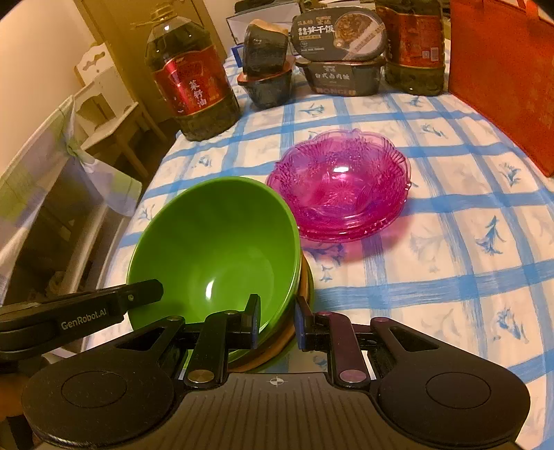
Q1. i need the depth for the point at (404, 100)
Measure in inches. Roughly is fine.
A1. around 18 in

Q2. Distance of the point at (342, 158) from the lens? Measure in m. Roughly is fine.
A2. around 0.36 m

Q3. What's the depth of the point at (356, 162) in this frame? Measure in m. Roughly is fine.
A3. around 0.35 m

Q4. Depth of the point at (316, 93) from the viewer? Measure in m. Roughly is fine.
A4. around 0.55 m

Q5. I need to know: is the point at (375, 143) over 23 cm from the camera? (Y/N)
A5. Y

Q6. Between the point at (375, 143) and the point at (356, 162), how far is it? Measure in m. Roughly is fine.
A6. around 0.04 m

